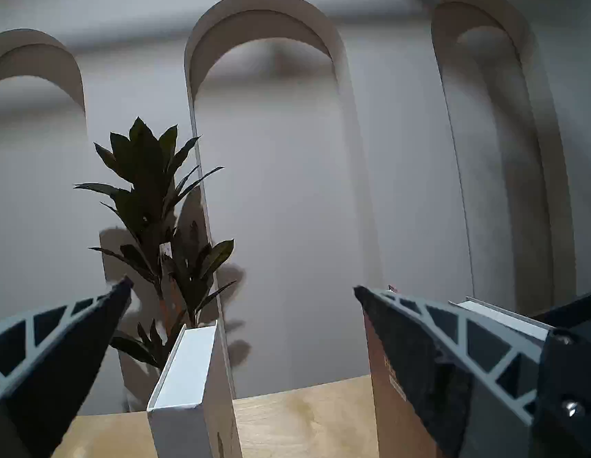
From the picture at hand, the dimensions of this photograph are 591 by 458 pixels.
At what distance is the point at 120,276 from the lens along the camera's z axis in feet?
4.675

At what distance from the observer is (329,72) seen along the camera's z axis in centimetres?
175.6

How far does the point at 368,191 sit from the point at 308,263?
1.586 ft

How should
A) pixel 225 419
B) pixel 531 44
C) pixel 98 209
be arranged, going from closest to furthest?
pixel 225 419, pixel 98 209, pixel 531 44

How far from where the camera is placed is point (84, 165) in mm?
1521

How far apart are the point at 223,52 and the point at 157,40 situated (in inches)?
14.45

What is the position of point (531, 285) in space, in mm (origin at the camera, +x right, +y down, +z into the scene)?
(1478, 363, 2067)

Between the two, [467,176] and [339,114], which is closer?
[339,114]

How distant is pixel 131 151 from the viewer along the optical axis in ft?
3.638

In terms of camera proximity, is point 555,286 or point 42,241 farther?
point 555,286

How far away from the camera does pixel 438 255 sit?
1.714 m

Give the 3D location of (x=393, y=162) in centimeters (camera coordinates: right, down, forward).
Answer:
(48.1, -31.6, 164.7)

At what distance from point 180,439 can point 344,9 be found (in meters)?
1.866

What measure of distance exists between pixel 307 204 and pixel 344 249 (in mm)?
311

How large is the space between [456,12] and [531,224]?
137.9 centimetres

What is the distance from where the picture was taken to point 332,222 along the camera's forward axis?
5.902ft

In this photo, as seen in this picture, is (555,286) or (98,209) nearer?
(98,209)

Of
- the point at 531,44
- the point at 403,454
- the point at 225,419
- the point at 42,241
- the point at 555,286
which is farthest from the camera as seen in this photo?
the point at 555,286

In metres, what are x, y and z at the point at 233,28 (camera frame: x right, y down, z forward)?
(-0.314, -1.074, 1.649)

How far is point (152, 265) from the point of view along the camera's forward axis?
1.288 m

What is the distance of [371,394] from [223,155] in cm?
134.4

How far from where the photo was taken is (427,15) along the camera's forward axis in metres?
1.655

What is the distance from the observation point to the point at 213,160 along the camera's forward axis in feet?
5.487
